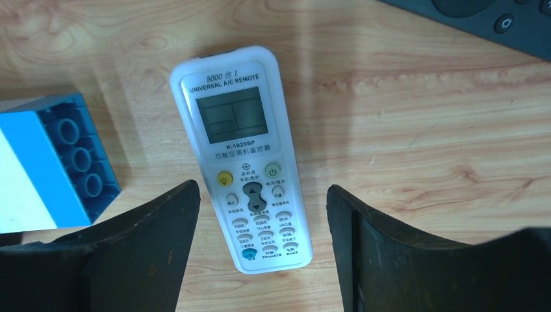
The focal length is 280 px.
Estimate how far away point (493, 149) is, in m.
0.16
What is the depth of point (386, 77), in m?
0.14
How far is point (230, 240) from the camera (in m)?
0.16
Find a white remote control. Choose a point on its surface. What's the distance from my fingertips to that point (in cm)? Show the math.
Where the fingertips would meet: pixel (261, 188), depth: about 14.9 cm
White remote control: pixel (226, 87), depth: about 12.3 cm
Forward = object depth - fingertip depth = 12.3 - 14.9 = -2.6 cm
Right of the fingertips: about -1.4 cm
Down from the fingertips: about -4.7 cm
Straight-line distance = sqrt(forward^2 + right^2 + down^2) = sqrt((-2.6)^2 + (-1.4)^2 + (-4.7)^2) = 5.6 cm
